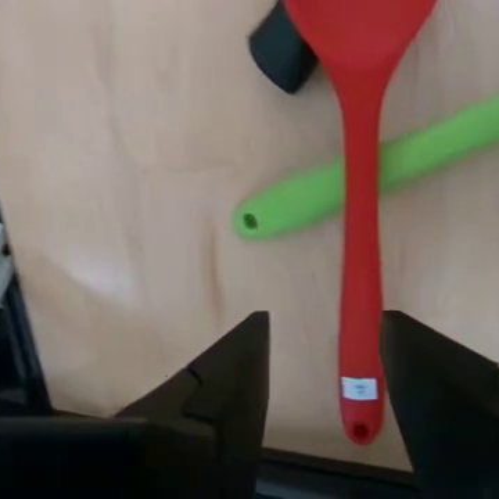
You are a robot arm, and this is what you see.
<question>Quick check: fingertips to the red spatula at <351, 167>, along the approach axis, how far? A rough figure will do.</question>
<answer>About 4 cm along the axis.</answer>
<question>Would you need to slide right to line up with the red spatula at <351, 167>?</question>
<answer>Yes.</answer>
